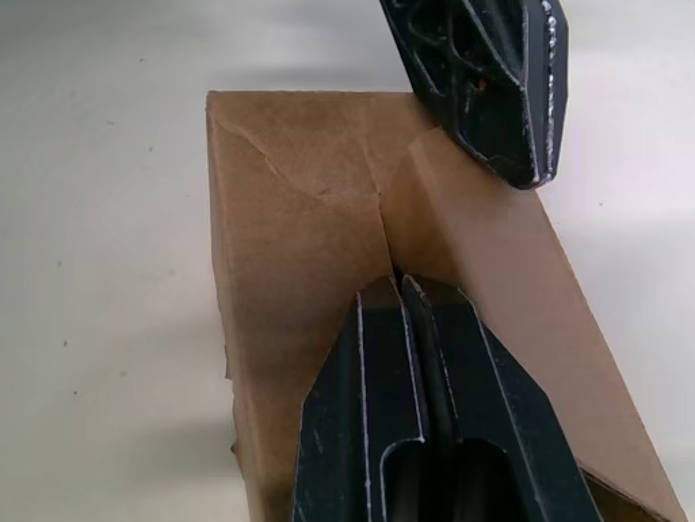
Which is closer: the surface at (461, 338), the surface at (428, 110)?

The surface at (461, 338).

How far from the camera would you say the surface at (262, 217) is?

10.7 cm.

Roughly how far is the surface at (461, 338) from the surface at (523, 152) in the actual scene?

4.2 cm.

